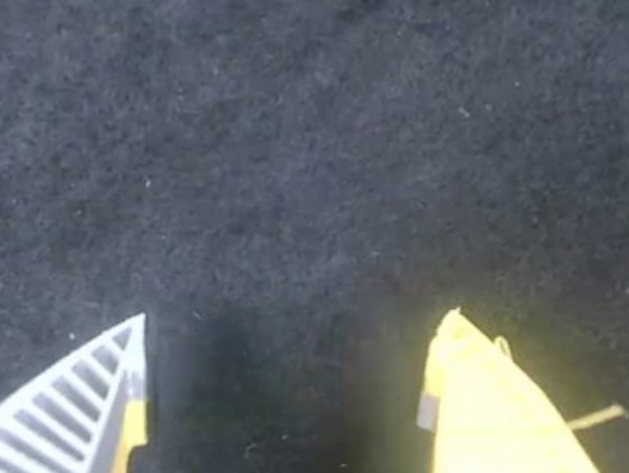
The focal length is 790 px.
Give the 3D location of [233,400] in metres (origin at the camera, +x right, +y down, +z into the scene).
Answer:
(-0.015, 0.031, 0.147)

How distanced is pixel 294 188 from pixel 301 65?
0.074 ft

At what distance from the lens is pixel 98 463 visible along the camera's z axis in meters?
0.09

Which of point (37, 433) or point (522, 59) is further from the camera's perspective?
point (522, 59)

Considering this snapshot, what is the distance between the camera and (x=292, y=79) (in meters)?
0.14

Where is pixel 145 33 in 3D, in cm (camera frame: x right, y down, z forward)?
(-3.0, -3.6, 13.9)

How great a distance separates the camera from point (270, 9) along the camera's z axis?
0.14 m

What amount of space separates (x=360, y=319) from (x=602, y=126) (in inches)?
2.36

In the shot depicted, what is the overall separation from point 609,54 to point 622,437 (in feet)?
0.25

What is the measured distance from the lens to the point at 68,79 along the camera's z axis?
13.6cm

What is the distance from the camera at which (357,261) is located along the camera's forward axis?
0.15 m

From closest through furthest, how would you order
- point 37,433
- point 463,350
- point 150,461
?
point 37,433, point 463,350, point 150,461

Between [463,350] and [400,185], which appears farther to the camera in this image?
[400,185]

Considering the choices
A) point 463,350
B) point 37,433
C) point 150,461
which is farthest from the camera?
point 150,461

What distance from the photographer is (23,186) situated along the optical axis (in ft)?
0.45

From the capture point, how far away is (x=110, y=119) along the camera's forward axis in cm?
13.8

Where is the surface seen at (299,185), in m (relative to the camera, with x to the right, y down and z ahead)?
(-0.003, -0.010, 0.147)

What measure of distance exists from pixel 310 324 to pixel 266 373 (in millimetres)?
12

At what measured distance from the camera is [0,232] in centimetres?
13.6

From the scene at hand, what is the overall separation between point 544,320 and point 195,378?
6.9 centimetres

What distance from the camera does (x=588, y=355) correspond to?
0.16 m

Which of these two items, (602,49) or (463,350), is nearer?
(463,350)

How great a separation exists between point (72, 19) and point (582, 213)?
10.3cm
